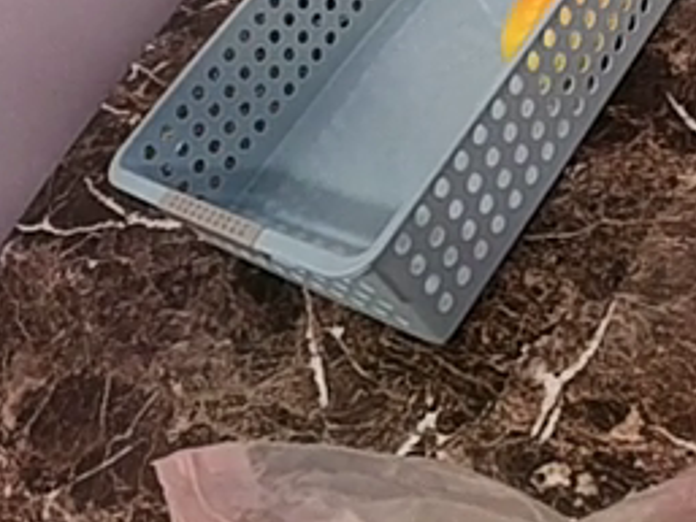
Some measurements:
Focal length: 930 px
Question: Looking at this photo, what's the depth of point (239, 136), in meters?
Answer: Somewhere near 0.546 m.

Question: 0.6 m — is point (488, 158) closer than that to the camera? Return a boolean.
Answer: true

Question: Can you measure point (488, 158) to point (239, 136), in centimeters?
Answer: About 20.0 cm apart.

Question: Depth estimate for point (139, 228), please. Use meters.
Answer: 0.601 m or so.

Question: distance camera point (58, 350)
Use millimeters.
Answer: Its depth is about 570 mm.

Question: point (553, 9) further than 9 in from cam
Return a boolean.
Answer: true

